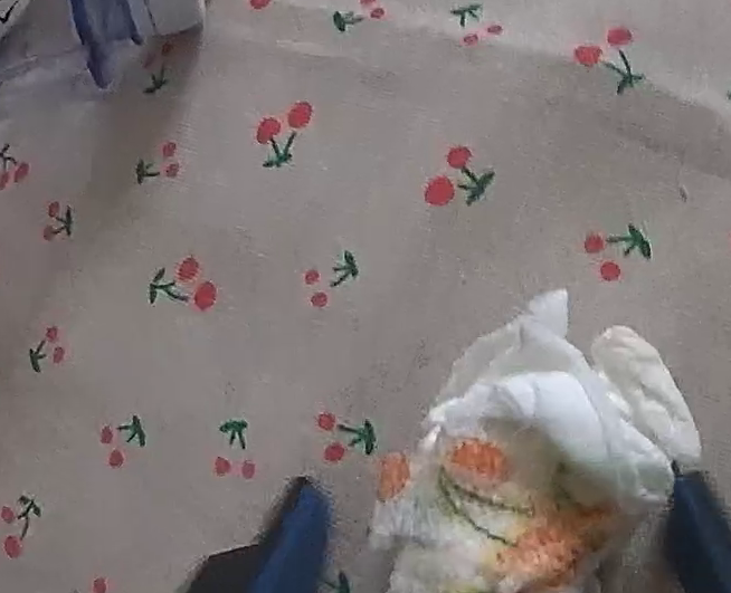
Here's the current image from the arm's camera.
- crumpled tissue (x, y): (529,529)
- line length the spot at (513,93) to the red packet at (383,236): not visible
